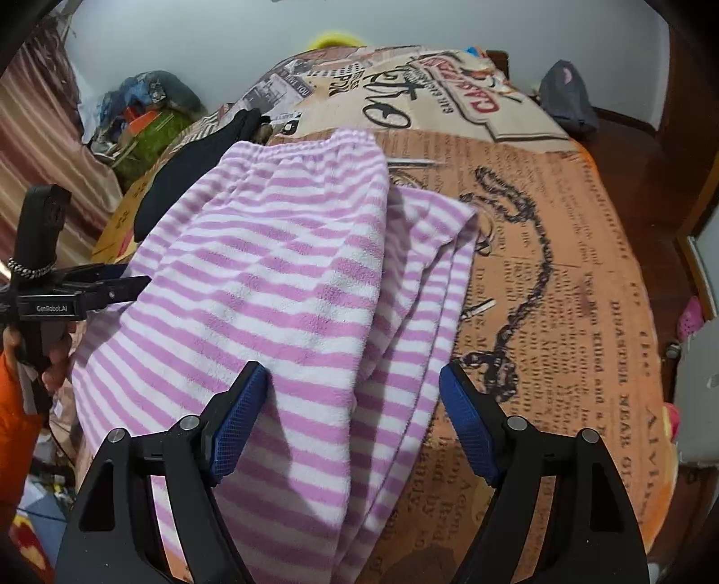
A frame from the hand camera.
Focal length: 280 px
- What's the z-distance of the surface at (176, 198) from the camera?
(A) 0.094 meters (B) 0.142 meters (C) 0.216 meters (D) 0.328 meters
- D
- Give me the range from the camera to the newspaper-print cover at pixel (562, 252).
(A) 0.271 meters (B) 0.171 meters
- B
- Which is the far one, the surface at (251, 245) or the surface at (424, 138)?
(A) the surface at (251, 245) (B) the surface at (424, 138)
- B
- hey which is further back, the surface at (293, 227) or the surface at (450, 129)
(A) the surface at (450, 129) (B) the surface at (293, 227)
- A
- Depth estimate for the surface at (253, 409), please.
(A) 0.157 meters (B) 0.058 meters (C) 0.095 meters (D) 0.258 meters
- C
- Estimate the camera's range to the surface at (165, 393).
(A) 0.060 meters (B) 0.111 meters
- B
